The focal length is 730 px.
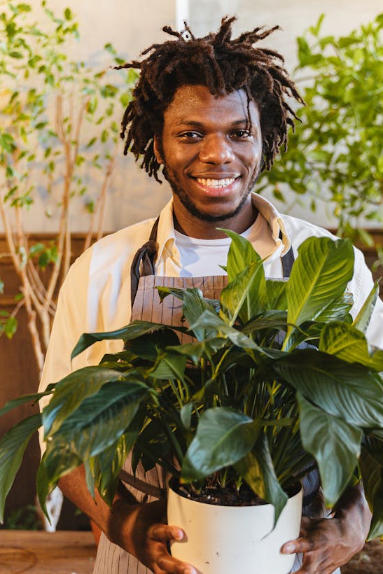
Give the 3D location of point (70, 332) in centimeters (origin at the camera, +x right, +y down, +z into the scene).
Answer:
(-22, 8, 132)

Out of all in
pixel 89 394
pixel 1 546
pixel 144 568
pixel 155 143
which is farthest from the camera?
pixel 1 546

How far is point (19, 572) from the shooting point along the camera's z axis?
2018 millimetres

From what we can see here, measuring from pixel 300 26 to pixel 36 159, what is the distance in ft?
3.72

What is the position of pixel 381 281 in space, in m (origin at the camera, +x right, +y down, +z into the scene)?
(0.73, -0.02, 2.80)

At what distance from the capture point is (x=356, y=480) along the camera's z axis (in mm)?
1125

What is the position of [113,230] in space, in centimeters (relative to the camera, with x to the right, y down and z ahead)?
(-30, -22, 285)

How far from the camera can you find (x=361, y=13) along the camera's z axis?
2.80m

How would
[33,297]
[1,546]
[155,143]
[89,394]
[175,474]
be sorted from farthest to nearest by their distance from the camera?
[33,297] > [1,546] > [155,143] > [175,474] > [89,394]

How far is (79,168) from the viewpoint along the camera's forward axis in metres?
2.81

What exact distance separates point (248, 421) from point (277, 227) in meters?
0.56

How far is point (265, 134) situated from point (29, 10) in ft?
3.98

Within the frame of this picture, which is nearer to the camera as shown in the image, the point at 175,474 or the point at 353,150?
the point at 175,474

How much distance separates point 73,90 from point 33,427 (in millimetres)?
1963

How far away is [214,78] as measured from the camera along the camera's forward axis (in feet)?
4.21

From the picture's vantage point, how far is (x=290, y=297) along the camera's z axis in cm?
95

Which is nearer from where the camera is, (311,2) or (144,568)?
(144,568)

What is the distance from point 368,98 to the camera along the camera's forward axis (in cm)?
211

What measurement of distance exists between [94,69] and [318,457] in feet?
7.33

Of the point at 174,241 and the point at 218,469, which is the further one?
the point at 174,241

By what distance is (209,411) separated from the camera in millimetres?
837

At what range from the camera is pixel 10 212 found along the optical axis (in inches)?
113

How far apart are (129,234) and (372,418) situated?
0.75m
